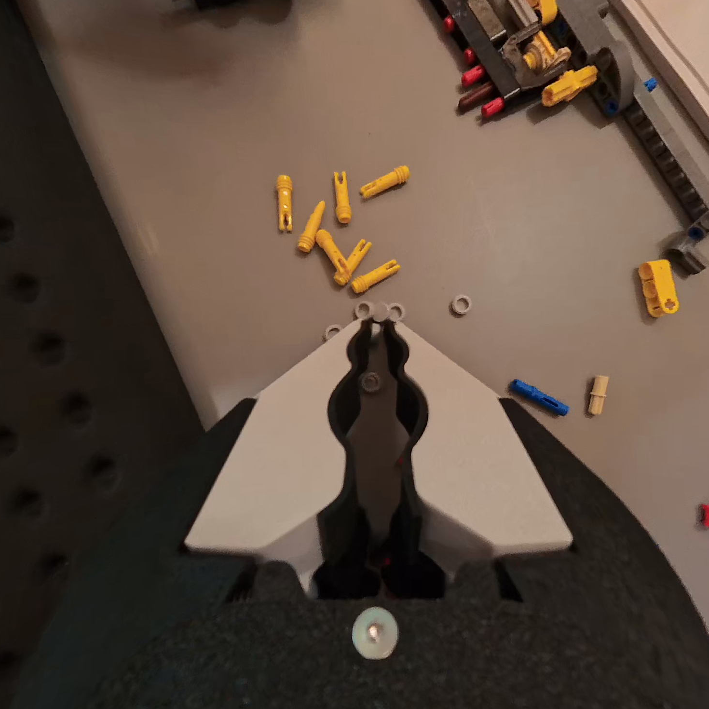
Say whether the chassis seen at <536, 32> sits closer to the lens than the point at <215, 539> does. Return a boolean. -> False
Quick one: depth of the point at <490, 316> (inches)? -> 6.1 inches
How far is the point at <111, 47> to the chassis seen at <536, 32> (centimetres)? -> 17.2 centimetres
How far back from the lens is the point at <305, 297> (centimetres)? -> 15.7 centimetres
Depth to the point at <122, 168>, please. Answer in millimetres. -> 162 millimetres
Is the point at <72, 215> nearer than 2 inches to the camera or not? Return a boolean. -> False
